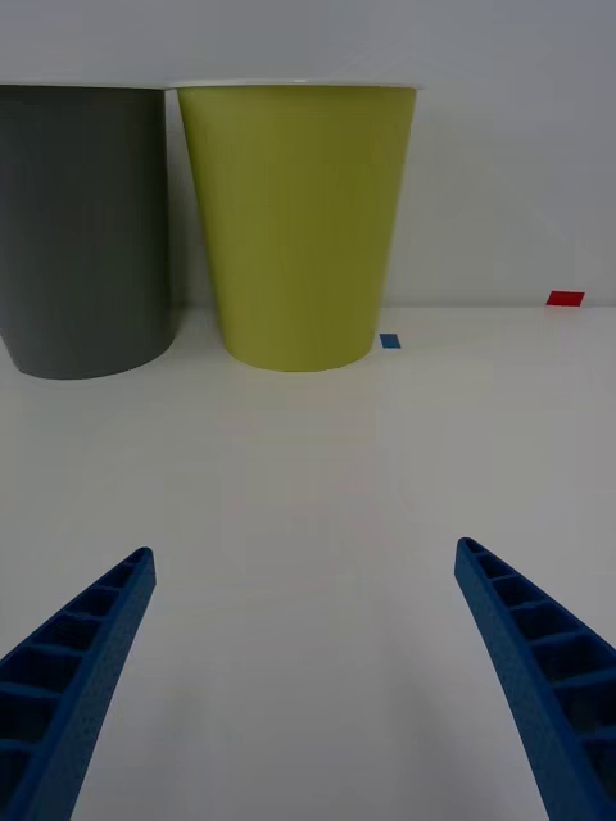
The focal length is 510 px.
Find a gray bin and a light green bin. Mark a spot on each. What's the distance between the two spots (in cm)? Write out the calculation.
Gray bin: pixel (78, 232), depth: about 38.5 cm
Light green bin: pixel (302, 225), depth: about 39.1 cm
Gap across the image: about 17.2 cm
Depth gap = 39.1 - 38.5 = 0.6 cm
Distance = sqrt(gap across the image^2 + depth gap^2) = sqrt(17.2^2 + 0.6^2) = 17.2 cm
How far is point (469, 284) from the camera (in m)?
0.616
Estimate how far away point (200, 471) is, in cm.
34.4
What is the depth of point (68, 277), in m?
0.400
